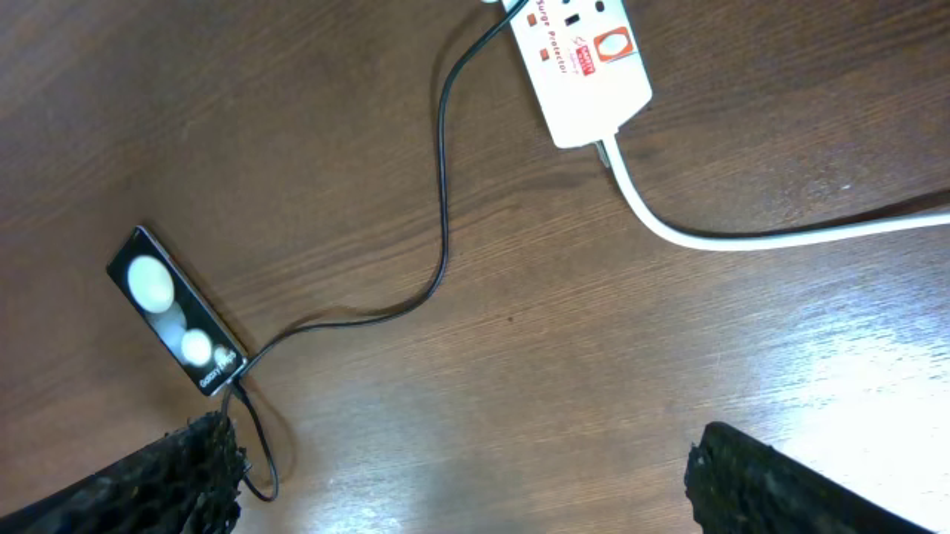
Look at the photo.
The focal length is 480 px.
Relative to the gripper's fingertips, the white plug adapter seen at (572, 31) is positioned 2.4in to the right, 3.1in up and 10.0in forward.
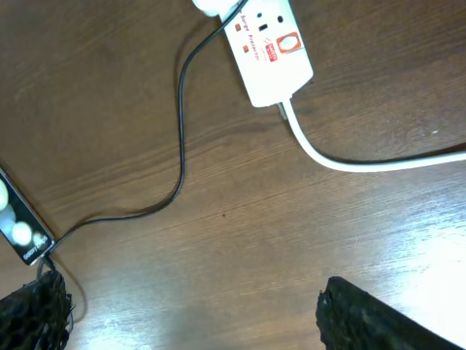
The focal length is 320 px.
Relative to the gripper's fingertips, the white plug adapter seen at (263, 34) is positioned 2.5in to the right, 2.7in up and 10.4in forward.
